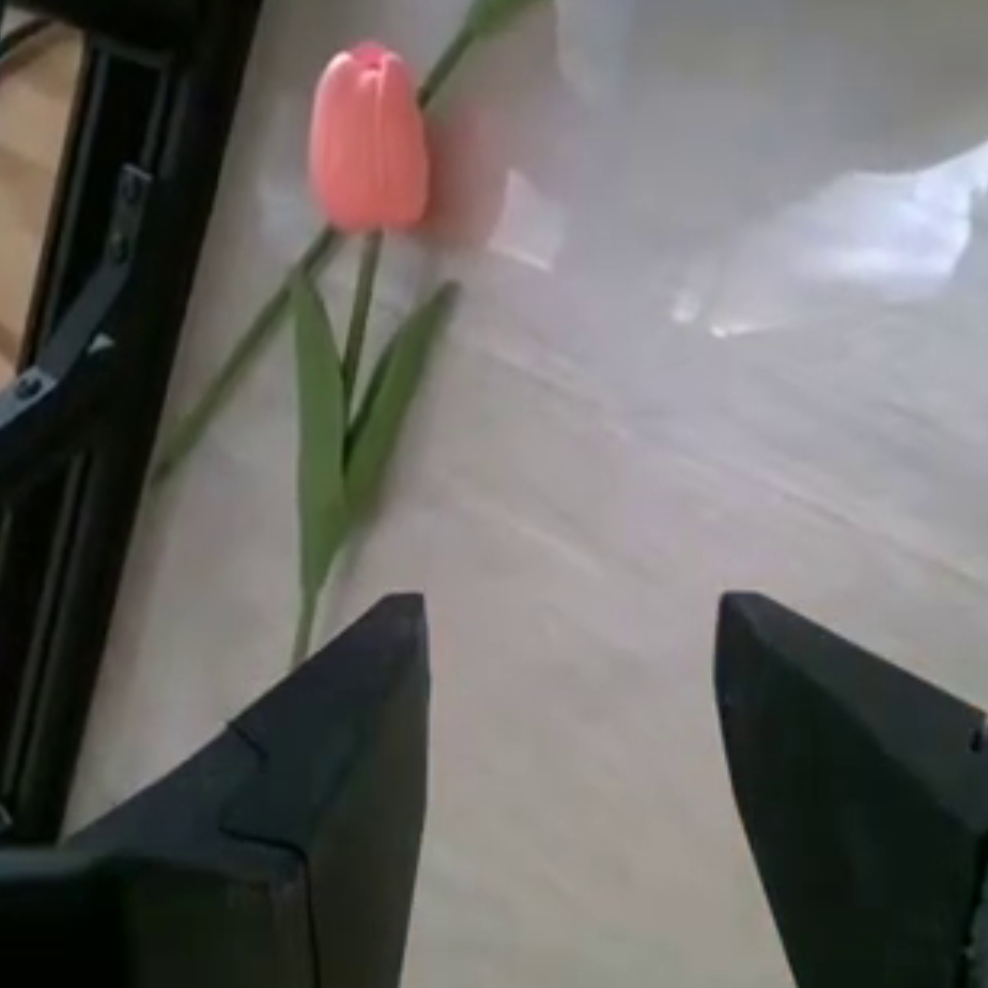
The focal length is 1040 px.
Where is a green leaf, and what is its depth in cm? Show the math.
Pixel: (399, 367)
Opposite edges: (347, 509), (427, 300)
Span in pixels = sqrt((427 - 347)^2 + (509 - 300)^2) = 224 px
Actual span: about 6.6 cm
Depth = focal length * actual span / span in pixels = 1040 * 6.6 / 224 = 30.6 cm
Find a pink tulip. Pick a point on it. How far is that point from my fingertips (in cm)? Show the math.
Where the fingertips would meet: at (596, 635), depth: about 10.9 cm
Pink tulip: at (370, 165), depth: about 27.3 cm
Forward = object depth - fingertip depth = 27.3 - 10.9 = 16.4 cm
Right of the fingertips: about -4.3 cm
Down from the fingertips: about -9.5 cm
Straight-line distance = sqrt(forward^2 + right^2 + down^2) = sqrt(16.4^2 + (-4.3)^2 + (-9.5)^2) = 19.4 cm
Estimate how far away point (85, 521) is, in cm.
37.7
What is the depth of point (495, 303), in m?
0.274
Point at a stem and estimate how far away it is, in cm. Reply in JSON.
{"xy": [370, 248], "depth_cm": 30.2}
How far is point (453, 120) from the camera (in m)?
0.283
